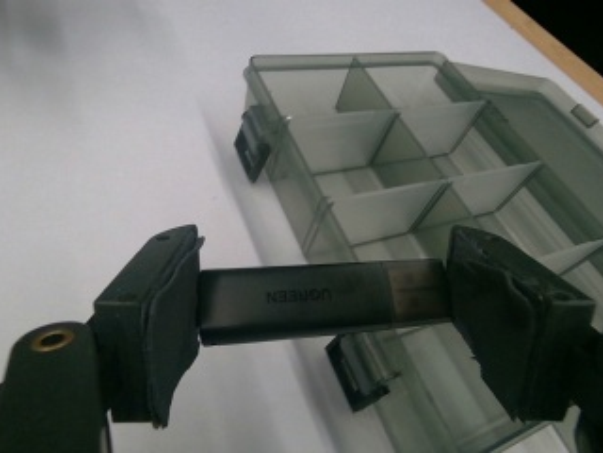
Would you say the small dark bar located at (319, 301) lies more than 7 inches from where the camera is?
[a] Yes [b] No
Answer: [b]
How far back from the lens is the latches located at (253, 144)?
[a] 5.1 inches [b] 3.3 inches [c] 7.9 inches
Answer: [c]
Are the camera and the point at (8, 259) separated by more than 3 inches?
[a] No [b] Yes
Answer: [b]
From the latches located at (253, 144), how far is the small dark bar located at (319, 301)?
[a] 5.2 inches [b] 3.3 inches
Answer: [a]
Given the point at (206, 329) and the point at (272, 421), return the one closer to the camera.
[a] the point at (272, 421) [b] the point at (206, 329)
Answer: [b]
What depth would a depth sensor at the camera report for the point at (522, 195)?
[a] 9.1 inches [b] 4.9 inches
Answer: [a]
